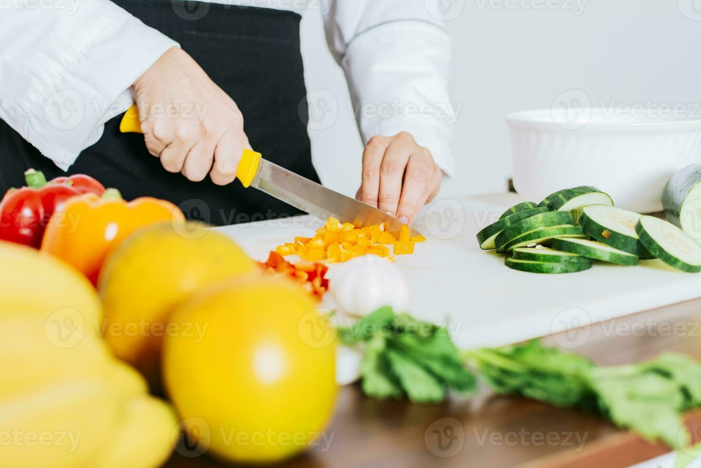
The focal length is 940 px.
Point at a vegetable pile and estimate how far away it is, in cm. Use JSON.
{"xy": [350, 243], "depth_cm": 84.9}
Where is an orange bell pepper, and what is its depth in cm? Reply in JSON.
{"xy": [100, 227], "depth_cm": 60.5}
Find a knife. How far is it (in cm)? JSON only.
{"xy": [292, 186], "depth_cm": 91.3}
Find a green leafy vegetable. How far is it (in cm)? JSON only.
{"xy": [407, 358], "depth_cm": 55.0}
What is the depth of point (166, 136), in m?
0.884
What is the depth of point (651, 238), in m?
0.748
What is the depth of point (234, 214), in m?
1.058
